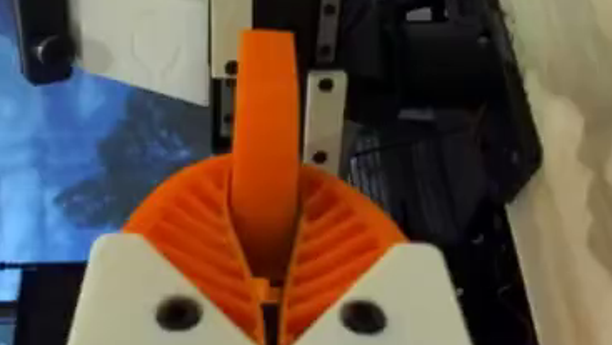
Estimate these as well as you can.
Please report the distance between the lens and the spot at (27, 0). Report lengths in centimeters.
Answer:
31.9 centimeters.
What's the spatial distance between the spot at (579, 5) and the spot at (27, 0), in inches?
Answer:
11.7 inches.
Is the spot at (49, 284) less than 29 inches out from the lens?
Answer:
No.
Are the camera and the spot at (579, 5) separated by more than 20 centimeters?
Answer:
Yes.
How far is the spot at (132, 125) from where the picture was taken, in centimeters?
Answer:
239.5 centimeters.
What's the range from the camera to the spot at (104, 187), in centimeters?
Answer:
230.5 centimeters.
